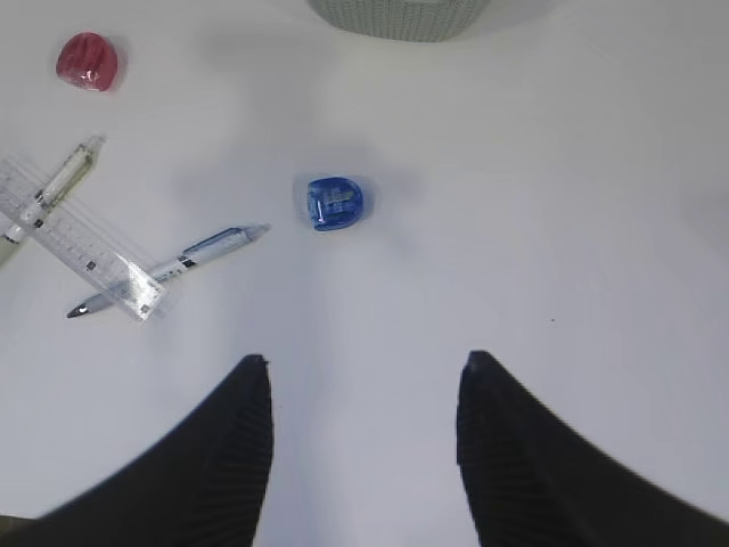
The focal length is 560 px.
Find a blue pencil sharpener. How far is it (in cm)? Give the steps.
Position in the image: (333, 204)
Opposite edges: (306, 207), (365, 199)
Apparent size = √((365 − 306)² + (207 − 199)²) = 60 px
Real size ≈ 4.3 cm
Depth = focal length × real size ÷ apparent size = 560 × 4.3 ÷ 60 = 40.1 cm
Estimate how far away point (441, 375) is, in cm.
39.9
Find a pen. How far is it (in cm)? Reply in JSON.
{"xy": [172, 270], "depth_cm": 40.2}
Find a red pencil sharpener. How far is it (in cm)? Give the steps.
Position in the image: (87, 59)
Opposite edges: (78, 87), (103, 37)
Apparent size = √((103 − 78)² + (87 − 37)²) = 56 px
Real size ≈ 4.1 cm
Depth = focal length × real size ÷ apparent size = 560 × 4.1 ÷ 56 = 41.0 cm
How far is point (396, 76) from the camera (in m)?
0.43
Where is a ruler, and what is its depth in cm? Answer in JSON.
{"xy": [74, 242], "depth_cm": 41.3}
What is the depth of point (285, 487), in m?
0.39
